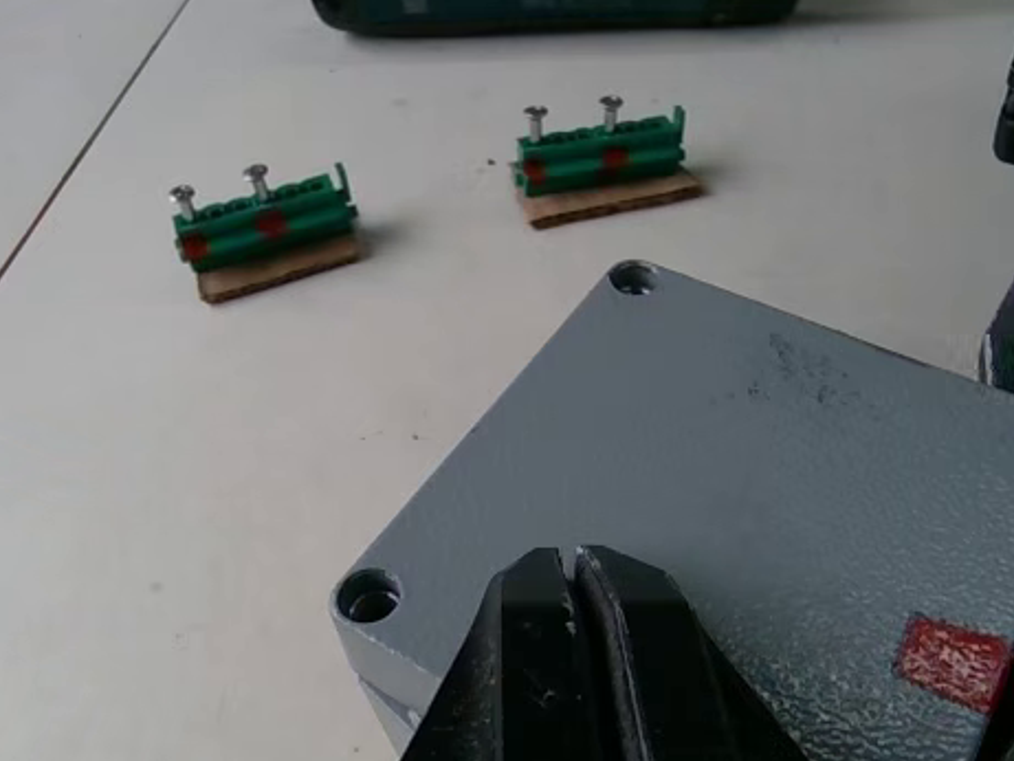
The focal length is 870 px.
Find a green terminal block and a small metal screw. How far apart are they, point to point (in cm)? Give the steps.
Green terminal block: at (612, 152), depth ≈ 23.6 cm
Small metal screw: at (183, 196), depth ≈ 21.5 cm
Difference across the image ≈ 11.2 cm
Depth difference = 23.6 - 21.5 = 2.1 cm
Straight-line distance = √(difference across the image² + depth difference²) = √(11.2² + 2.1²) = 11.4 cm
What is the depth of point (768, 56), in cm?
28.6
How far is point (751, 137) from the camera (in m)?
0.259
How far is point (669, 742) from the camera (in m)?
0.065
